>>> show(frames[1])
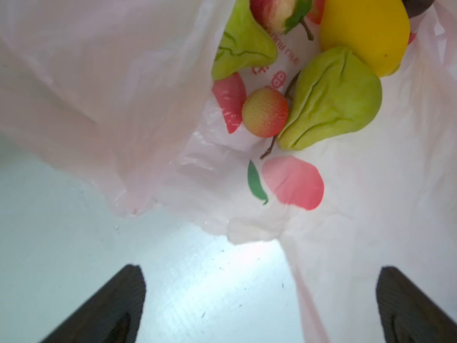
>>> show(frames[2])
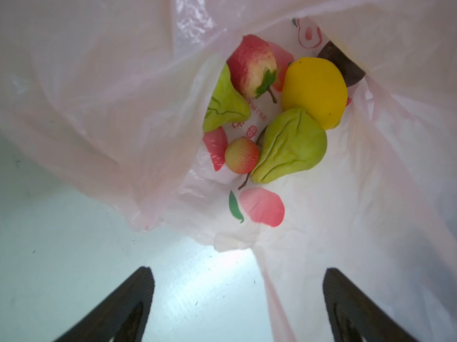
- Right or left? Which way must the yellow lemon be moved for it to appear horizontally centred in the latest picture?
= left
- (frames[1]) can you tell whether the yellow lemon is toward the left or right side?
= right
